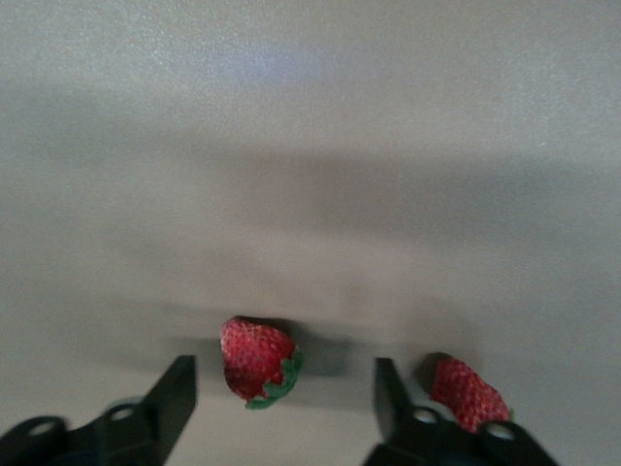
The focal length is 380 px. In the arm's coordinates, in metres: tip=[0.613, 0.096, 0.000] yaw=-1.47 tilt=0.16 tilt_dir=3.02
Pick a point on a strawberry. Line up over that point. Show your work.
Strawberry: pixel (264, 359)
Going straight down, the gripper lands at: (288, 371)
Error right in the image ≈ -0.007 m
Error up in the image ≈ 0.016 m
Image right, in the arm's axes = (cos(yaw), sin(yaw)) = (cos(-1.47), sin(-1.47)) = (0.101, -0.995)
Image up, in the arm's axes = (-sin(yaw), cos(yaw)) = (0.995, 0.101)
Move = error right × image right + error up × image up = -0.007 × (0.101, -0.995) + 0.016 × (0.995, 0.101) = (0.015, 0.009) m
New position = tip + move = (0.613, 0.096) + (0.015, 0.009) = (0.628, 0.105) m
Length of the move = √(0.015² + 0.009²) = 0.017 m
Lined up before moving (within 0.02 m)? 0.017 < 0.02, so yes
